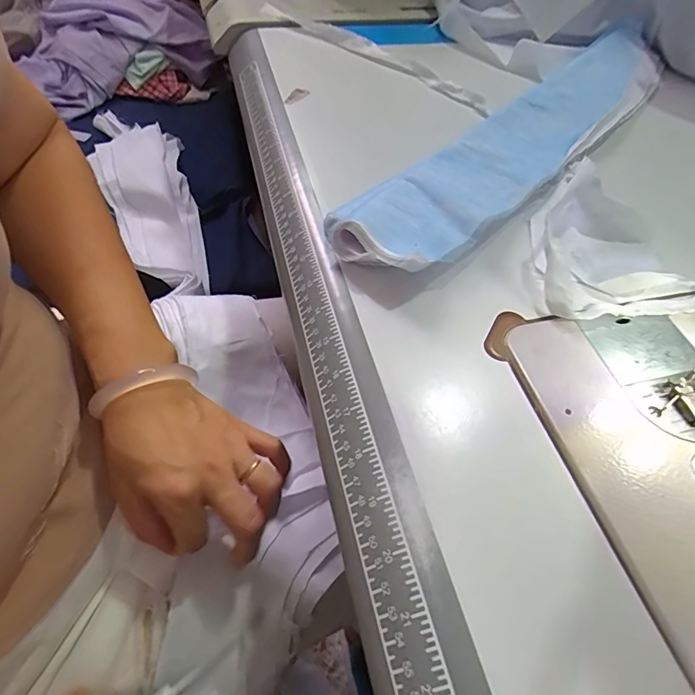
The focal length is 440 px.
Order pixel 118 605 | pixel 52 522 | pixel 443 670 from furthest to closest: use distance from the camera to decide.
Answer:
pixel 118 605 > pixel 52 522 > pixel 443 670

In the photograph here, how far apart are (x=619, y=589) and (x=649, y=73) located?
558 mm

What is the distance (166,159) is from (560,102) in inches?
27.26

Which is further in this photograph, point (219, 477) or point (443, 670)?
point (219, 477)

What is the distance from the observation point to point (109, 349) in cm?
27.7

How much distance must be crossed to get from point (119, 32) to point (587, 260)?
113.8 centimetres

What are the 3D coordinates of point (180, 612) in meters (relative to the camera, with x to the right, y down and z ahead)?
(-0.111, 0.176, 0.293)

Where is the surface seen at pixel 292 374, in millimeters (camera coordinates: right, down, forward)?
(-57, 27, 456)

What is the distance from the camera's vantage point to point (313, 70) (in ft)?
1.83

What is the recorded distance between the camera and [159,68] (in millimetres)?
988

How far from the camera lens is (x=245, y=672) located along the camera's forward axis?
305 mm

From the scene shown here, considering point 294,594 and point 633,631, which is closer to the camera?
point 633,631

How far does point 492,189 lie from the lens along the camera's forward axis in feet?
1.13

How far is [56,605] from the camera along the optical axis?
0.876 feet

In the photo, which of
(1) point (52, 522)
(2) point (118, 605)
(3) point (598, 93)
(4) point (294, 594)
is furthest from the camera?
(3) point (598, 93)

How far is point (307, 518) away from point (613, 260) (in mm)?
304

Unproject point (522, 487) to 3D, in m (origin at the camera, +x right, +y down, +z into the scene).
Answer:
(0.090, 0.072, 0.226)

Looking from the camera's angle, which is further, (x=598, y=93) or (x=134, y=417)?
(x=598, y=93)

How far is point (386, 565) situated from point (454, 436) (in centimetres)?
7.8

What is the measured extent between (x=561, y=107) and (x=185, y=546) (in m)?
0.49

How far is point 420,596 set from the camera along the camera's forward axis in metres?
0.19

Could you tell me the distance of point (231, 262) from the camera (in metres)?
0.74

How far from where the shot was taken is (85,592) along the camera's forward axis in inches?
11.23
